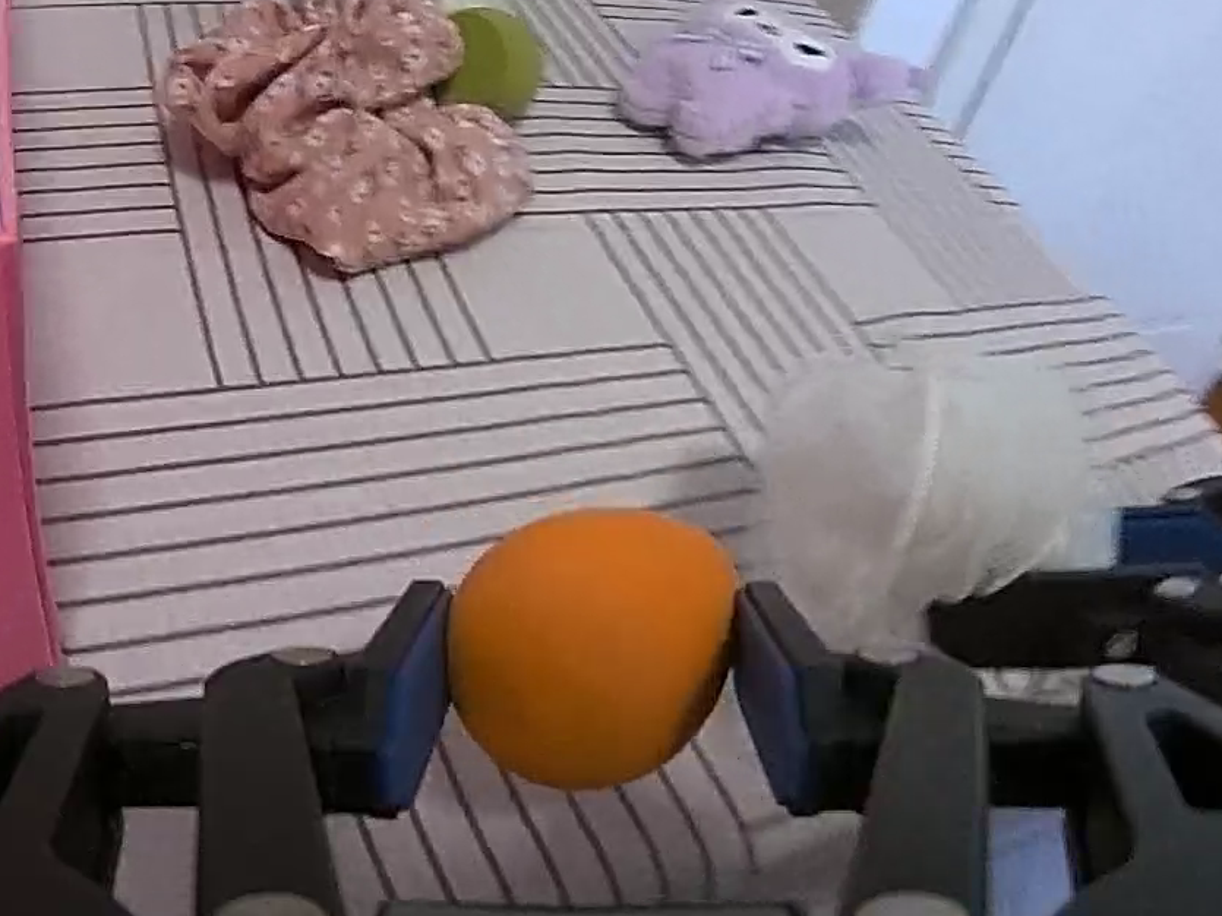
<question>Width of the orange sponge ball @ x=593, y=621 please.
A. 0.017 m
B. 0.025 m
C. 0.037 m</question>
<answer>C. 0.037 m</answer>
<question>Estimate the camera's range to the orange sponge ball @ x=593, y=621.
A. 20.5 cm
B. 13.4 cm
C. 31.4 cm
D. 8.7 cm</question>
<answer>B. 13.4 cm</answer>
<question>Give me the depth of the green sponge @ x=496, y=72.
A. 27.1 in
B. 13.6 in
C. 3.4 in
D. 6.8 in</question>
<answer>B. 13.6 in</answer>
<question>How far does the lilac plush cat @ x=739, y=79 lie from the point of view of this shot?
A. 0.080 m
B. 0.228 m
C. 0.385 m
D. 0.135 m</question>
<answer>C. 0.385 m</answer>
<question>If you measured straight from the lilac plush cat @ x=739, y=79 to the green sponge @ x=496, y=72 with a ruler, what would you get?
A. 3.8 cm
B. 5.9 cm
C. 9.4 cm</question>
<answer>C. 9.4 cm</answer>
